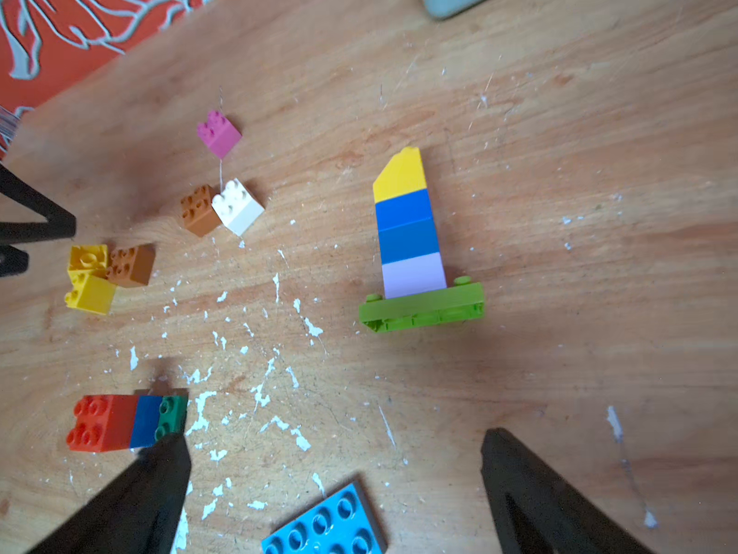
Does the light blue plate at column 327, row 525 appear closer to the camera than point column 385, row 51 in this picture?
yes
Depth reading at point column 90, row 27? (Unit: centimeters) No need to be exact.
46 cm
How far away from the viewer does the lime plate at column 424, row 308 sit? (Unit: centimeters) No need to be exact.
16 cm
